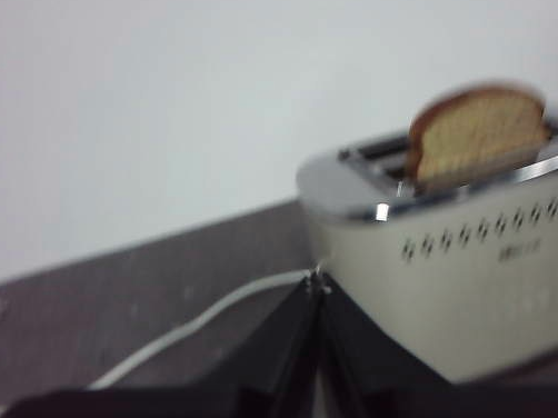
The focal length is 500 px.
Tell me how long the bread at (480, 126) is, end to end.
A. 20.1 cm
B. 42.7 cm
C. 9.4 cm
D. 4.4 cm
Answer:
C. 9.4 cm
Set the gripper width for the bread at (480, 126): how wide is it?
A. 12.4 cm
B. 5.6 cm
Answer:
B. 5.6 cm
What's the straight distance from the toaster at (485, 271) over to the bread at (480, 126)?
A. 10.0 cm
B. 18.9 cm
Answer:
A. 10.0 cm
